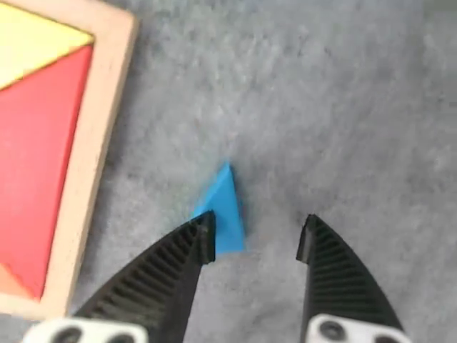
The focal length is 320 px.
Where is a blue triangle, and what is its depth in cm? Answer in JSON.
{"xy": [223, 211], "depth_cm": 12.5}
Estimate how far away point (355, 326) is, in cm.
7.4
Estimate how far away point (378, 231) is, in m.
0.135
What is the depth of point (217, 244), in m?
0.130
